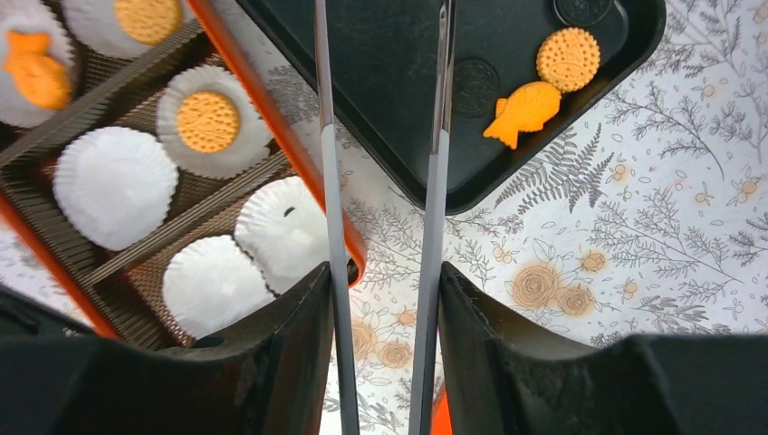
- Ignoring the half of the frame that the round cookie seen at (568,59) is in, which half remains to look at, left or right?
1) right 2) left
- 2)
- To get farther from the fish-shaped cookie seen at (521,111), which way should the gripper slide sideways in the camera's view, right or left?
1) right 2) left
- 2)
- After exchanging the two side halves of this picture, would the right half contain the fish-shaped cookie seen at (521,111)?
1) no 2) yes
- 1)
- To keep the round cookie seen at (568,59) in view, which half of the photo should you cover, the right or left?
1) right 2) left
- 2)
